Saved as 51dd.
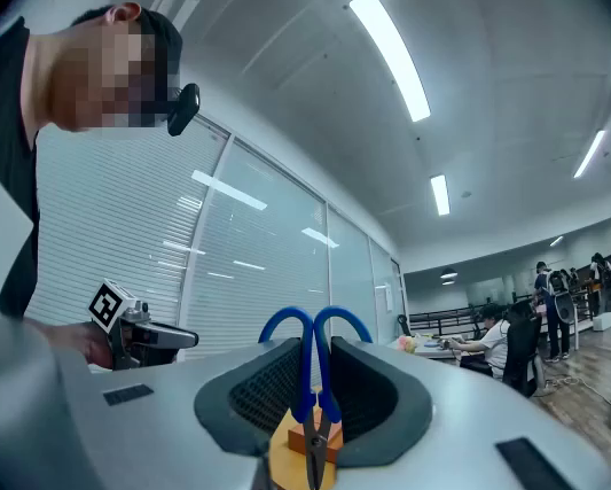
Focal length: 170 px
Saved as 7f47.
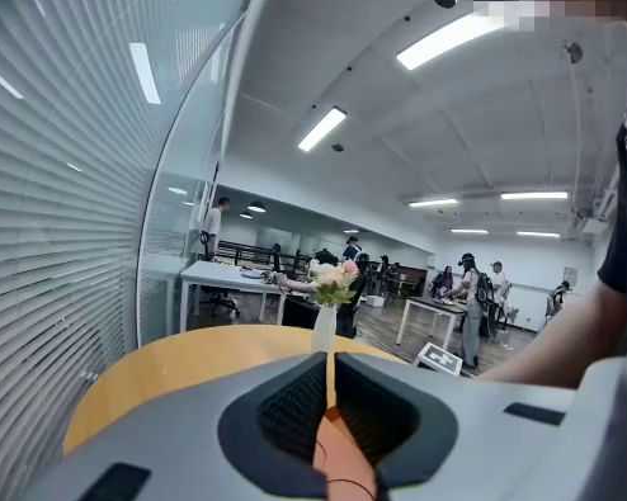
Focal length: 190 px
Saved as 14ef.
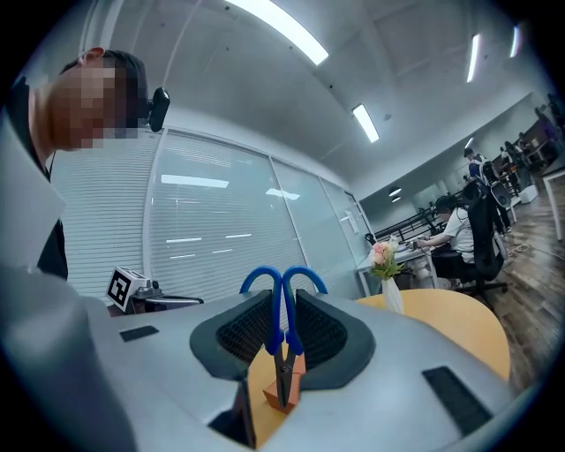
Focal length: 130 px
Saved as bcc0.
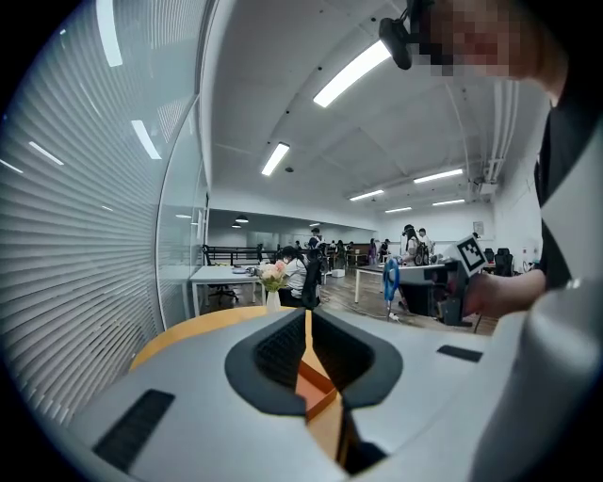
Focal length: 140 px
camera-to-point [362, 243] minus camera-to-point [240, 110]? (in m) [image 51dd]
My estimate is 1.10 meters.

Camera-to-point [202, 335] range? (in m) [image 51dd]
0.69 meters.

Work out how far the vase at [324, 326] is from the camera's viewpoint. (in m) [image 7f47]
The camera is 0.57 meters from the vase at [324, 326].

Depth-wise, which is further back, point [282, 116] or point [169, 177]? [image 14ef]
Point [282, 116] is farther.

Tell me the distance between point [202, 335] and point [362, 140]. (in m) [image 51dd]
I get 2.95 meters.

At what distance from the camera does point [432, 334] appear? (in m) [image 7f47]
Estimated at 3.21 meters.

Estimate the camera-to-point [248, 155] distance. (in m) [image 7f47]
3.73 meters, roughly.

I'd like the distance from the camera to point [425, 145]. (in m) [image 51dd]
Depth: 2.30 meters.

